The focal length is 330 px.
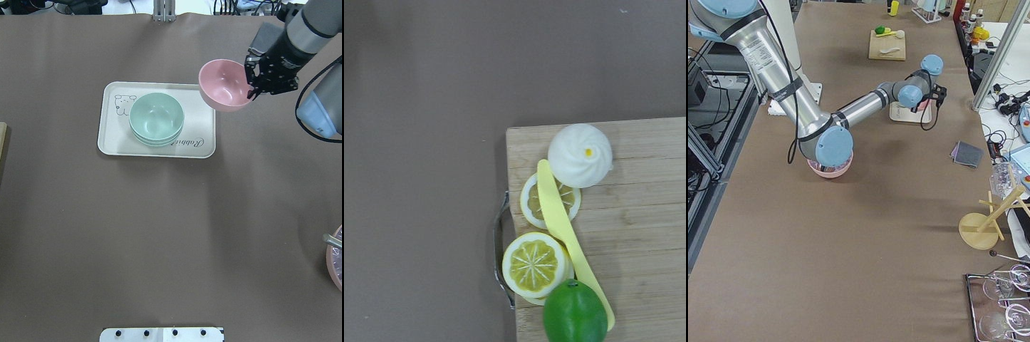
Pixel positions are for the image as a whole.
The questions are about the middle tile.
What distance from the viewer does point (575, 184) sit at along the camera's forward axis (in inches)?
11.86

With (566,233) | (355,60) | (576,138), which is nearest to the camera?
(576,138)

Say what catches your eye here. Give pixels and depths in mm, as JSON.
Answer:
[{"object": "bun", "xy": [580, 155], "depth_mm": 289}, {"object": "yellow knife", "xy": [562, 236], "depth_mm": 314}]

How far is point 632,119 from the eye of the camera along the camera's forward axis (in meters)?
0.348

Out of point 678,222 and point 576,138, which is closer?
point 576,138

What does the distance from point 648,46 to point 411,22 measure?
0.251 meters

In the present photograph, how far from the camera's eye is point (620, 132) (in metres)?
0.333

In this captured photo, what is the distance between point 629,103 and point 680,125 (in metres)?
0.056

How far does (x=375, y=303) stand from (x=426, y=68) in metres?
0.241

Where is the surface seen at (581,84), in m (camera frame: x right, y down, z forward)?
(0.070, -0.091, 0.348)

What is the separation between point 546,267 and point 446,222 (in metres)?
0.109

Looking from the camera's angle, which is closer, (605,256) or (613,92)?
(605,256)

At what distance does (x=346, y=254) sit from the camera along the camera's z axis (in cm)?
32.8

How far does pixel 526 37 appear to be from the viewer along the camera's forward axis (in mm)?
349

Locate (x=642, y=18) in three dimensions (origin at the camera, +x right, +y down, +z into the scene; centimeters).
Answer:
(13.7, -16.4, 35.6)

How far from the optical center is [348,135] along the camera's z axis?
335mm

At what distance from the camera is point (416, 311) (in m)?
0.327

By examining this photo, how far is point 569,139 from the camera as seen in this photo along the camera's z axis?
294 mm
